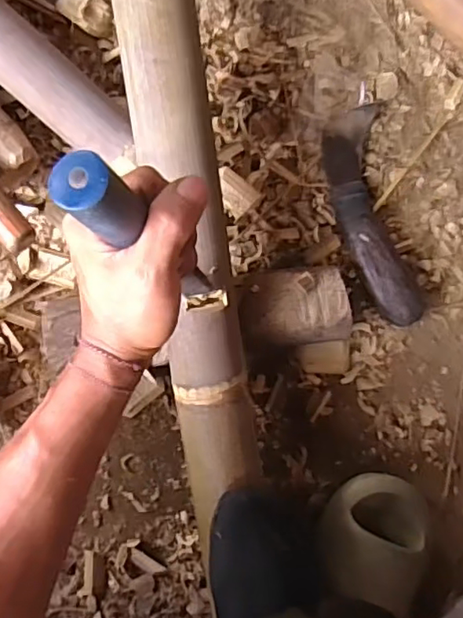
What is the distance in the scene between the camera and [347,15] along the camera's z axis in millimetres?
582

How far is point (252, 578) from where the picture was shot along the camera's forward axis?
0.45m

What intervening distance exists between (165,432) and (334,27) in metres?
0.43

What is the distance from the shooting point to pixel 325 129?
23.00 inches

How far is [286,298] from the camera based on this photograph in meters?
0.52

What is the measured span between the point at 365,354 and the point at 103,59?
0.38 m

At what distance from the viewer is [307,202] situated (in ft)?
1.88

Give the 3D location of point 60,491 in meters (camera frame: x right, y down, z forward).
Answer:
(-0.089, 0.094, 0.292)

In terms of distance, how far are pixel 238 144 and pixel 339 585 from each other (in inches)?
16.47

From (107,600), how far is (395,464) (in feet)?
1.02

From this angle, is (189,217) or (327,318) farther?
(327,318)

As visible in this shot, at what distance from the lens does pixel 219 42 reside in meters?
0.56

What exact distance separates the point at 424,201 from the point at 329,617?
401 millimetres

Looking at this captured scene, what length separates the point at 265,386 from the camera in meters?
0.57

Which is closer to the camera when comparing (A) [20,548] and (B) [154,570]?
(A) [20,548]

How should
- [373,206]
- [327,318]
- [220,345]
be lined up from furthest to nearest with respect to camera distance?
[373,206]
[327,318]
[220,345]

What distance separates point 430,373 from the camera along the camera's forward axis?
1.953 feet

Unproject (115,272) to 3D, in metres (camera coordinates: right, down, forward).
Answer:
(-0.058, -0.018, 0.286)

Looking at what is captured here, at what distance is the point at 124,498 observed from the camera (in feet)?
1.80

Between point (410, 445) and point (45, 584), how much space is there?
0.40m

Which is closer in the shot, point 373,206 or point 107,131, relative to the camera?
point 107,131

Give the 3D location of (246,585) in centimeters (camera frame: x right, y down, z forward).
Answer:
(1.0, 21.5, 44.8)

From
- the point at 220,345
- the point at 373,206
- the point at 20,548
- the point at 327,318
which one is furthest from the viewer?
the point at 373,206
